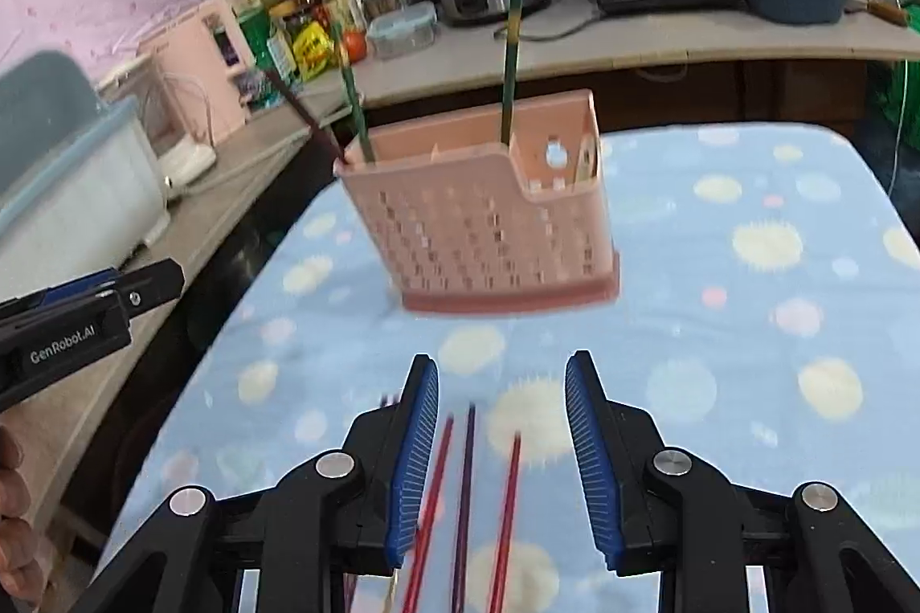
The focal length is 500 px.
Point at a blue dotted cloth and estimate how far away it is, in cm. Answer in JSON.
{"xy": [780, 325], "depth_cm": 31.0}
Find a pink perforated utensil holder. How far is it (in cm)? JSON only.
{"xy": [472, 224], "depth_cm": 34.8}
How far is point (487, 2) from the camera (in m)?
0.943
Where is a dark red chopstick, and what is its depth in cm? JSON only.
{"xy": [495, 612], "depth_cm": 21.7}
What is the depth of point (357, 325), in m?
0.429
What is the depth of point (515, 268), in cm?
36.8
